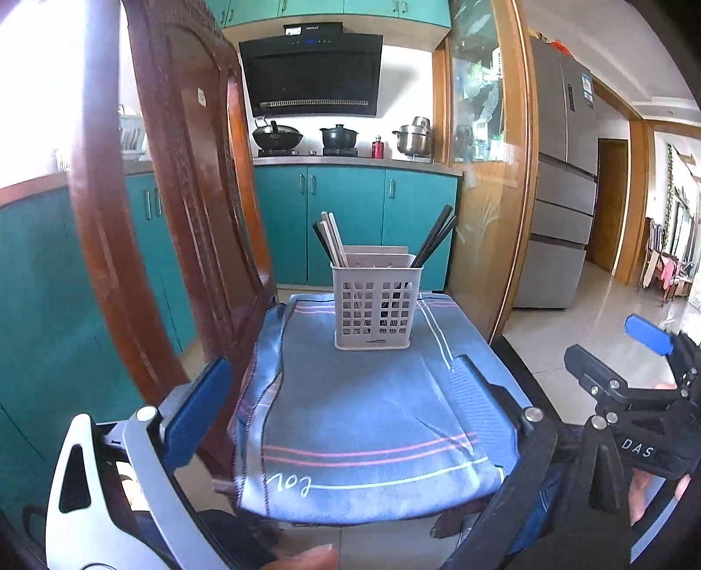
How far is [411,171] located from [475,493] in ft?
4.732

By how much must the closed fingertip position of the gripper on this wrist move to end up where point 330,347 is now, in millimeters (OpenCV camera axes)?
(-17, 79, 337)

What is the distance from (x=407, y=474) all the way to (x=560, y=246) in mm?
1731

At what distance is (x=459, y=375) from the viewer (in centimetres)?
10.4

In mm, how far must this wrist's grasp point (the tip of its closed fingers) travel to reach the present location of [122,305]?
144

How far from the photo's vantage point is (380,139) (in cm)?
168.0

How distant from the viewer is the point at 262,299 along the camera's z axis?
452 mm

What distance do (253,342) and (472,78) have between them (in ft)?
5.419

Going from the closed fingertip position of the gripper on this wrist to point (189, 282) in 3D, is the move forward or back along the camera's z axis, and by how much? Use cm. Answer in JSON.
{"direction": "forward", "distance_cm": 12.3}

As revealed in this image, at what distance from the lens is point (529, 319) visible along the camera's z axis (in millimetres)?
1378

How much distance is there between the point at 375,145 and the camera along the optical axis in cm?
168.7

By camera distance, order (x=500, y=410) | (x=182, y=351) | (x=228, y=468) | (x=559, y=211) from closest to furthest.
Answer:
(x=500, y=410) < (x=228, y=468) < (x=182, y=351) < (x=559, y=211)

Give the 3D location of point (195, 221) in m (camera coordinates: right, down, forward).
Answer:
(-0.152, -0.064, 0.250)

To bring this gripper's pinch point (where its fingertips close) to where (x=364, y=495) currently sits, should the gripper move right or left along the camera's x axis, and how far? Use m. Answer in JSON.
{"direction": "right", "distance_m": 0.027}

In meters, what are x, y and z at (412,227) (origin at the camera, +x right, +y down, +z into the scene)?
(0.414, -0.312, 1.474)

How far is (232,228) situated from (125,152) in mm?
738

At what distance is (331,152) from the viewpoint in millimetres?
1532

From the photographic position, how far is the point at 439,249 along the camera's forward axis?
1517mm

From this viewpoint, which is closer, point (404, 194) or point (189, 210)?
point (189, 210)

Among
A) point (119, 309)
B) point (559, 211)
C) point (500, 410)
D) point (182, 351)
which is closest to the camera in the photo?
point (500, 410)

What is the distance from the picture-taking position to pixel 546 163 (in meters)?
1.118

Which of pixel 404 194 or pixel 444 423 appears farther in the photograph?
pixel 404 194

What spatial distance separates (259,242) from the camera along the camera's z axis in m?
0.514

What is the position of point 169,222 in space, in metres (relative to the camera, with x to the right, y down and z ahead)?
(-0.172, -0.060, 0.228)

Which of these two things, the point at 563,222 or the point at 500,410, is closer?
the point at 500,410

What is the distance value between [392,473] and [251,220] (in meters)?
0.474

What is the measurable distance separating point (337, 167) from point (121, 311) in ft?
4.556
